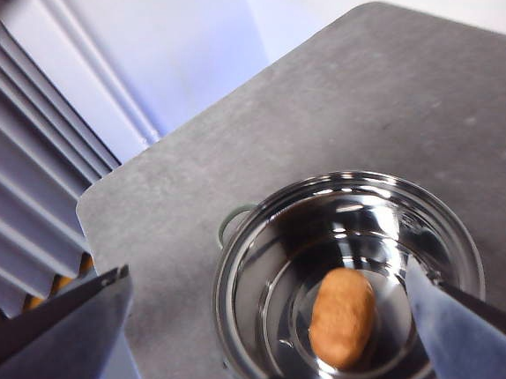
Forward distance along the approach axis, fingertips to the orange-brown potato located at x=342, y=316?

About 7.1 inches, forward only.

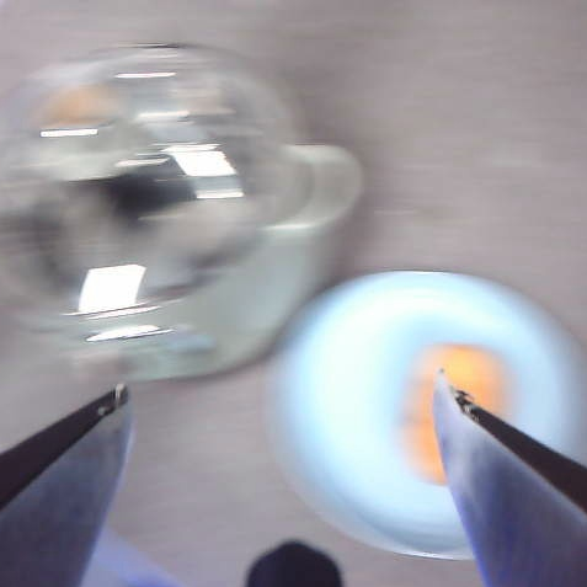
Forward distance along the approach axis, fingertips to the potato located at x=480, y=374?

About 7.5 inches, forward only.

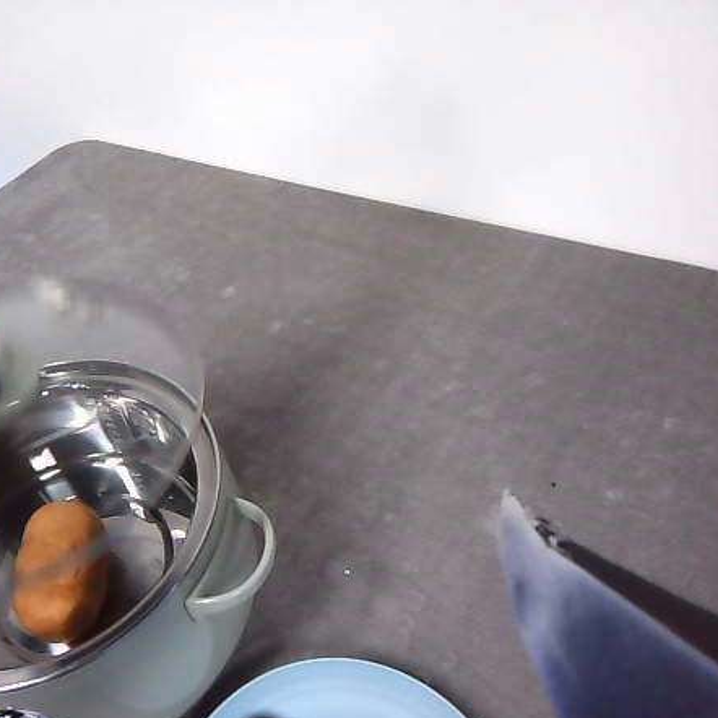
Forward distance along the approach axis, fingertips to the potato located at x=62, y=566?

About 10.4 inches, forward only.

